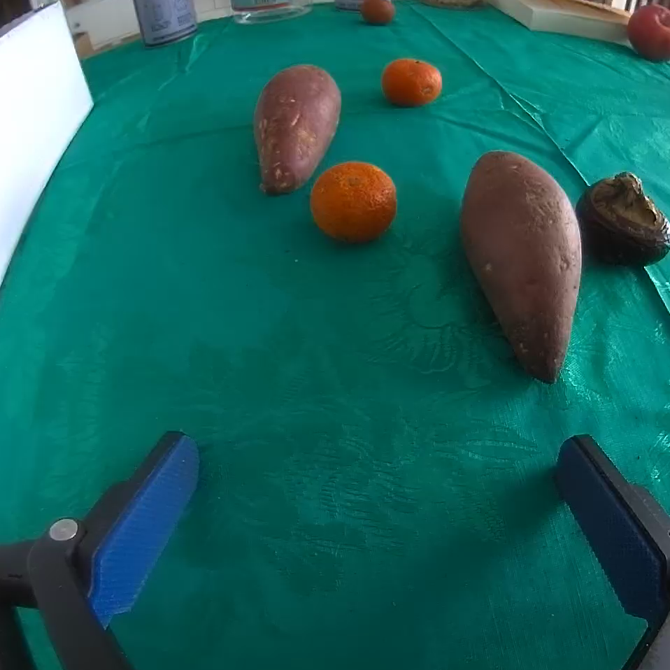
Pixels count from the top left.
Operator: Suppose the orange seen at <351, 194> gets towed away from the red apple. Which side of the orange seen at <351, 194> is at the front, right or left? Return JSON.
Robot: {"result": "left"}
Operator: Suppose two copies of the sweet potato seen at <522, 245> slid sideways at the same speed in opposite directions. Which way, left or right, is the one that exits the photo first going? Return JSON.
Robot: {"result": "right"}
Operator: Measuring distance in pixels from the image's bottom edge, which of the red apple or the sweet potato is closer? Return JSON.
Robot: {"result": "the sweet potato"}
